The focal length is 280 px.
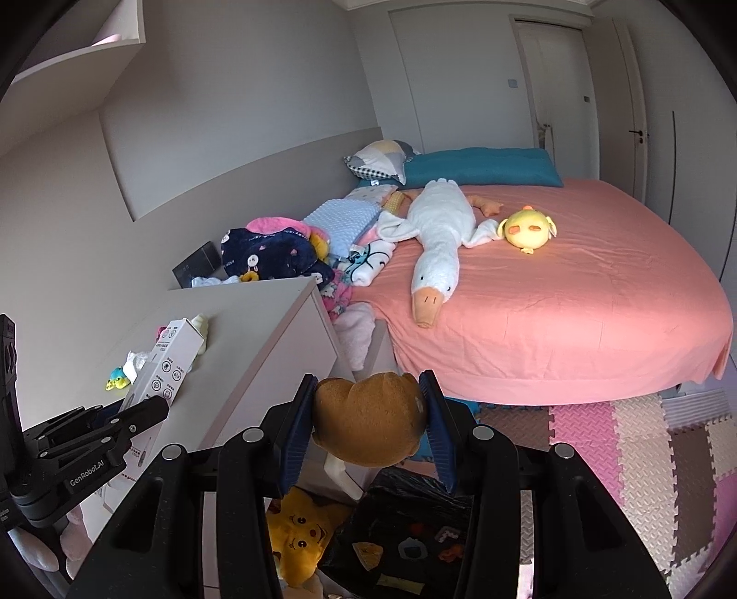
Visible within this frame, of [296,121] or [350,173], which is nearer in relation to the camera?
[296,121]

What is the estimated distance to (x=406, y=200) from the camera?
5.058 feet

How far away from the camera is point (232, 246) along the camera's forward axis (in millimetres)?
738

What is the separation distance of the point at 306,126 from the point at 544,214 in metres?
1.29

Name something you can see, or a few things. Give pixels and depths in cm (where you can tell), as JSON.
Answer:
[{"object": "black trash bag", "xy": [406, 549], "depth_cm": 58.5}, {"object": "yellow plush", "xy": [300, 535], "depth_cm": 62.7}, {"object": "foam mats", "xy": [645, 452]}]

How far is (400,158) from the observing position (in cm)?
172.7

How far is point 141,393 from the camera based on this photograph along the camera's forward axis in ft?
0.47

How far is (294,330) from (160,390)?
0.26 meters

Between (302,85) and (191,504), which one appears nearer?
(191,504)

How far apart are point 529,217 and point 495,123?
203.6 cm

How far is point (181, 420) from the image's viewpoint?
0.26 m

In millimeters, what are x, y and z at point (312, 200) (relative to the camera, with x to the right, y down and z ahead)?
(-280, -554, 1337)

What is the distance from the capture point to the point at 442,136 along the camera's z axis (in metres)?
2.33

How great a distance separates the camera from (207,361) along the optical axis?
0.34 meters

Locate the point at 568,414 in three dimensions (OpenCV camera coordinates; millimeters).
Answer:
(741, 386, 805)

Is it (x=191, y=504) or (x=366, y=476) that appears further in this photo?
(x=366, y=476)

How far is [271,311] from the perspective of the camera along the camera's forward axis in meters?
0.40

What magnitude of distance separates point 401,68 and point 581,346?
2.78m
